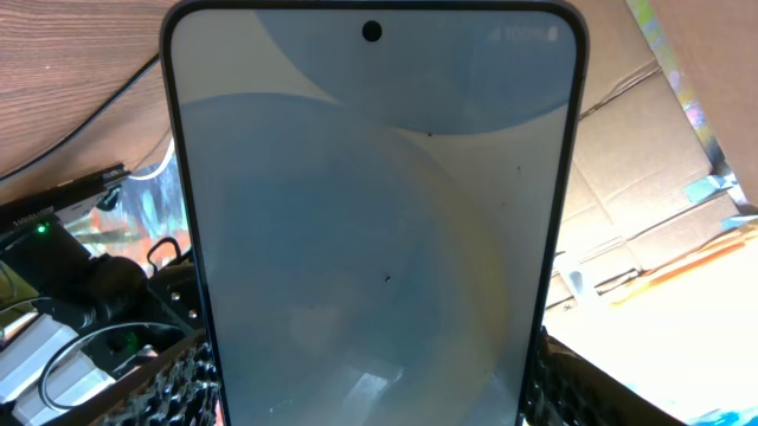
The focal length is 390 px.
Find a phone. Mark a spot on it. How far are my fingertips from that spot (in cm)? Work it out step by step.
Where the fingertips would meet: at (376, 349), depth ≈ 9.5 cm
Phone: at (374, 116), depth ≈ 7.0 cm
Ahead = object depth − fingertip depth = 7.0 − 9.5 = -2.5 cm
Right of the fingertips ≈ 0.0 cm
Down from the fingertips ≈ -5.1 cm
Total distance = √(ahead² + right² + down²) = √((-2.5)² + 0.0² + (-5.1)²) = 5.7 cm
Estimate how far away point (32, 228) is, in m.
0.396
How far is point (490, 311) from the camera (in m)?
0.082
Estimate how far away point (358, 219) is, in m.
0.076
